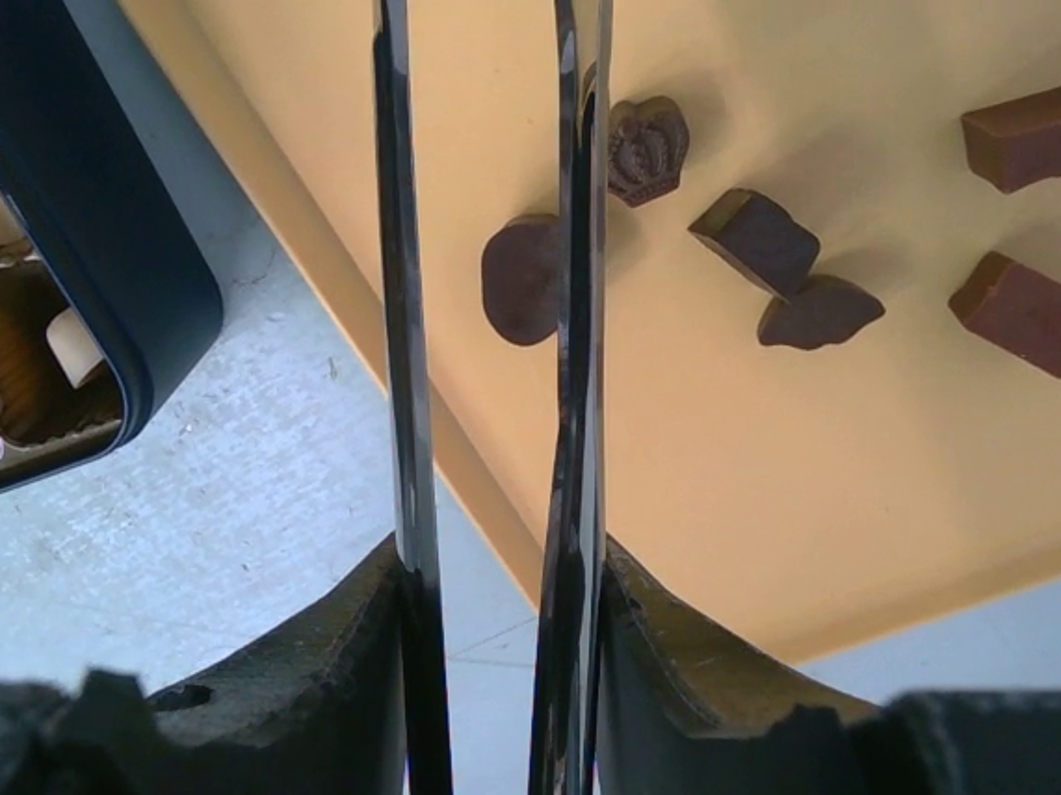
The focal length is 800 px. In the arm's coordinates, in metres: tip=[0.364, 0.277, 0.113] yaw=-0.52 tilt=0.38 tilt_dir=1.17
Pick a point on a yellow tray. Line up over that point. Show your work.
Yellow tray: at (1008, 483)
Going straight down, the gripper lands at: (516, 342)
Error right in the image ~ 0.158 m
Error up in the image ~ -0.049 m
Image right, in the arm's axes = (cos(yaw), sin(yaw)) = (cos(-0.52), sin(-0.52)) = (0.868, -0.497)
Image up, in the arm's axes = (-sin(yaw), cos(yaw)) = (0.497, 0.868)
Move = error right * image right + error up * image up = 0.158 * (0.868, -0.497) + (-0.049) * (0.497, 0.868) = (0.113, -0.121) m
Goal = tip + move = (0.364, 0.277) + (0.113, -0.121) = (0.477, 0.156) m
Distance to move = sqrt(0.113**2 + (-0.121)**2) = 0.166 m
Already lined up (within 0.02 m)? 0.166 >= 0.02, so no
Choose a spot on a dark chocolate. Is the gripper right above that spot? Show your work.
Dark chocolate: at (757, 242)
Going straight down, the gripper lands at: (516, 342)
Error right in the image ~ 0.061 m
Error up in the image ~ 0.036 m
Image right, in the arm's axes = (cos(yaw), sin(yaw)) = (cos(-0.52), sin(-0.52)) = (0.868, -0.497)
Image up, in the arm's axes = (-sin(yaw), cos(yaw)) = (0.497, 0.868)
Move = error right * image right + error up * image up = 0.061 * (0.868, -0.497) + 0.036 * (0.497, 0.868) = (0.071, 0.001) m
Goal = tip + move = (0.364, 0.277) + (0.071, 0.001) = (0.435, 0.278) m
Distance to move = sqrt(0.071**2 + 0.001**2) = 0.071 m
Lined up (within 0.02 m)? 0.071 >= 0.02, so no
